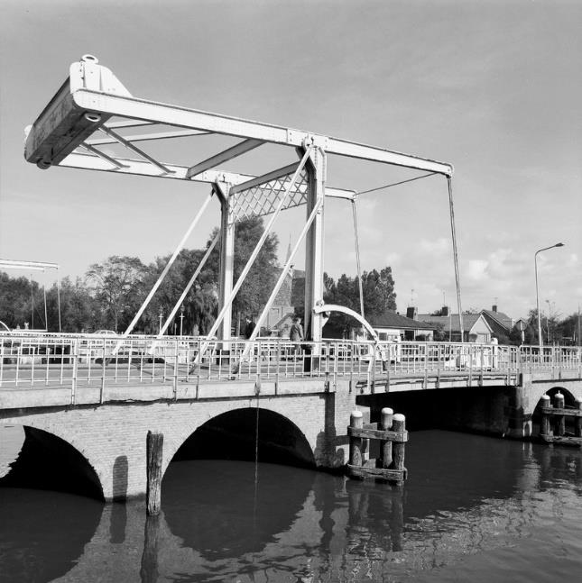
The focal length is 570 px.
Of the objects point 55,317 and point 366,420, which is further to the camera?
point 55,317

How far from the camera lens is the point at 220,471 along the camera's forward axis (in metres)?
14.1

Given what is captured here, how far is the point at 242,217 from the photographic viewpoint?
17.6 m

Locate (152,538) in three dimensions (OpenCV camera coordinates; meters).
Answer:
(-2.28, 4.08, 9.38)

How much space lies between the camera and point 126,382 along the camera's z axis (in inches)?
460

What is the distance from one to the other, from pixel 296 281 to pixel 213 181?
45388 millimetres

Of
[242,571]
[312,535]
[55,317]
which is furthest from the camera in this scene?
[55,317]

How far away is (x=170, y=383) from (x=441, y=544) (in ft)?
19.4

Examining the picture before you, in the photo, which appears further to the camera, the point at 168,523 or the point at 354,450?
the point at 354,450

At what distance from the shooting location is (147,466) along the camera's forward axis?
33.0ft

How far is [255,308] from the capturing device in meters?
42.0

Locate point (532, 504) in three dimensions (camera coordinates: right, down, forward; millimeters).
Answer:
(5383, 4740, 12656)

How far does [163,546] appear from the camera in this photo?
30.0 ft

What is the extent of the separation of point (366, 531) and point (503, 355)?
12.1 meters

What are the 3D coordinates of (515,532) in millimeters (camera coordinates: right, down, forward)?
(4226, 4549, 10695)

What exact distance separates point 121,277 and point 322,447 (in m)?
35.2

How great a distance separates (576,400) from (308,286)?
11.8m

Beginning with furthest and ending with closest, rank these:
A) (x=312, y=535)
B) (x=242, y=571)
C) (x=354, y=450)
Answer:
(x=354, y=450) → (x=312, y=535) → (x=242, y=571)

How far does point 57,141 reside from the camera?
36.6ft

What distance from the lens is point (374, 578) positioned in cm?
846

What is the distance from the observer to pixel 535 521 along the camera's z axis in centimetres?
1143

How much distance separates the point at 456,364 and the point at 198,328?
25.0 meters

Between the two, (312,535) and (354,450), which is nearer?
(312,535)
